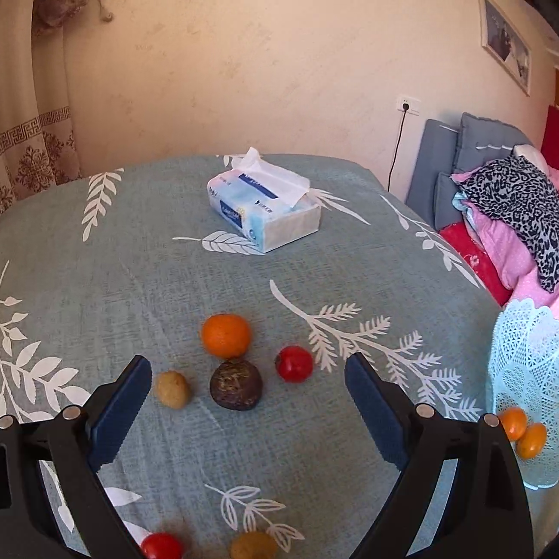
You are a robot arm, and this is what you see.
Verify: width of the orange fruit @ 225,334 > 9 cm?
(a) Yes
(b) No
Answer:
b
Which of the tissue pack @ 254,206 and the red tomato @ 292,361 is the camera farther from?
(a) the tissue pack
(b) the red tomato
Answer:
a
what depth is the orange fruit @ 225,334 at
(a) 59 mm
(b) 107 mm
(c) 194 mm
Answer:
c
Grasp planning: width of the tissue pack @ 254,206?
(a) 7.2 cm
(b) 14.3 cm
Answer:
a
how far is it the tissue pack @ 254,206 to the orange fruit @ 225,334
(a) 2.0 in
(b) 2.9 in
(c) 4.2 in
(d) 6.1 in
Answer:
d
